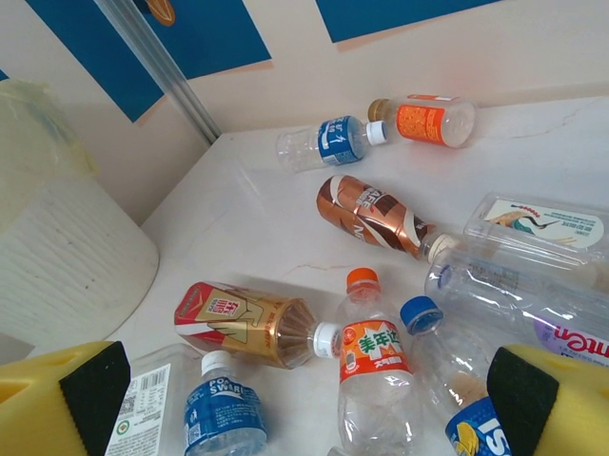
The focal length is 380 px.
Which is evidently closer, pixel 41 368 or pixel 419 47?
pixel 41 368

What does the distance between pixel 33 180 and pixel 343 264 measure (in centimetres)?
36.5

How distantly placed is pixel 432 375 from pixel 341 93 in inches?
18.82

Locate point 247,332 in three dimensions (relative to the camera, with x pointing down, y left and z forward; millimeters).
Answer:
(94, 49, 338)

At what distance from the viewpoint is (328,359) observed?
35.1cm

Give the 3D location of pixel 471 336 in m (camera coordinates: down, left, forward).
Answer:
(0.083, -0.128, 0.282)

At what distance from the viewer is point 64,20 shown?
24.93 inches

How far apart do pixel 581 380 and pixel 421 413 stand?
20.8 centimetres

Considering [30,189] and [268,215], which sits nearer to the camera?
[30,189]

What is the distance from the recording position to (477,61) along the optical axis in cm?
46.5

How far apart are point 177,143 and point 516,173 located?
0.669 metres

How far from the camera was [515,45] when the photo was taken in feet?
1.413

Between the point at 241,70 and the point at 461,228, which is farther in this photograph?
the point at 241,70

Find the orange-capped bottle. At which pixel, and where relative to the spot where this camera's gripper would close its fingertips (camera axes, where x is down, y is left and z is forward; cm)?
[373, 365], offset (6.5, -5.0, 17.5)

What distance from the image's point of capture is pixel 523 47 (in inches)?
16.81

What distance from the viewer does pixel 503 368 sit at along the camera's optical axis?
0.289ft

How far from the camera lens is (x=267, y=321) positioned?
1.086 ft

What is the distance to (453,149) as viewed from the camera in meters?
0.467
